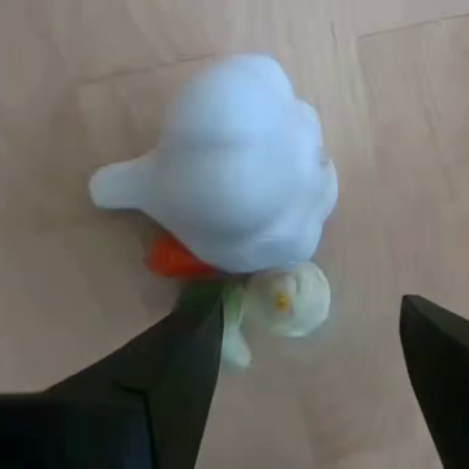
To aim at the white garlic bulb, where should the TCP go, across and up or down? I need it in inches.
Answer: 0.8 left; 1.5 up
